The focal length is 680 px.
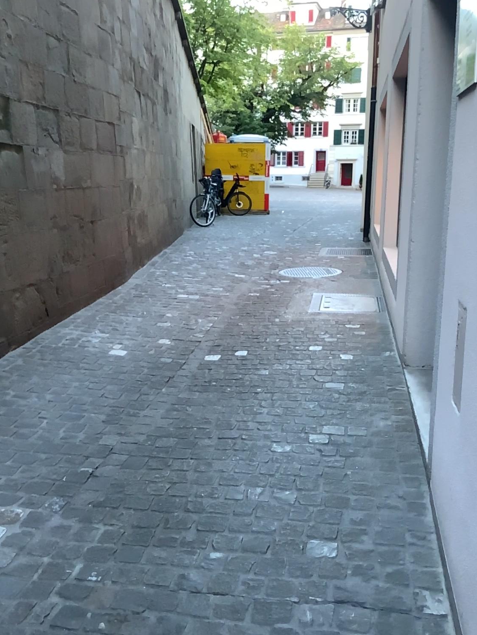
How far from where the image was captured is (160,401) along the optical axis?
3.62 meters

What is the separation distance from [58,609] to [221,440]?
126 centimetres

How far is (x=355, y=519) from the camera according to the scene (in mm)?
2418

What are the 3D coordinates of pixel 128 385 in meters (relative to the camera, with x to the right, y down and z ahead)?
(-0.62, 0.39, 3.86)

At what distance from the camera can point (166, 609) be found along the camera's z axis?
198 centimetres

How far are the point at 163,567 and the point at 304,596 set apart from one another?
1.52ft

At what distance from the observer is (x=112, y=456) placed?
2.99 meters

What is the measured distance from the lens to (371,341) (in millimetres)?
4604

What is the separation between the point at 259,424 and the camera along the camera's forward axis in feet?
10.8

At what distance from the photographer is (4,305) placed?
4.35 m

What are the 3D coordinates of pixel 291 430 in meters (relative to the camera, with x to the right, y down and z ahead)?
(0.25, 0.53, 3.21)

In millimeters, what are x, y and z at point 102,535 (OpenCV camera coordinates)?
(-470, 757, 2375)

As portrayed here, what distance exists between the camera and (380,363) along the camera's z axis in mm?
4145

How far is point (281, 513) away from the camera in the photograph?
248 cm

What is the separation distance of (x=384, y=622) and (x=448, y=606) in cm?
20

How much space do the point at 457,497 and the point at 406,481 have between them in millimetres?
825

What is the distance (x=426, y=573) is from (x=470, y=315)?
2.84 ft

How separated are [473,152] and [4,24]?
12.2 ft
